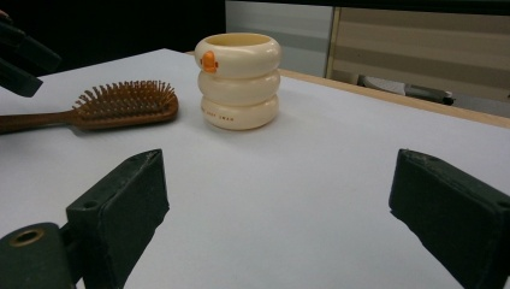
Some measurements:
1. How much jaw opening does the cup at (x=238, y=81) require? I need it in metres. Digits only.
0.098
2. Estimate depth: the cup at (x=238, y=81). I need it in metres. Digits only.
0.289
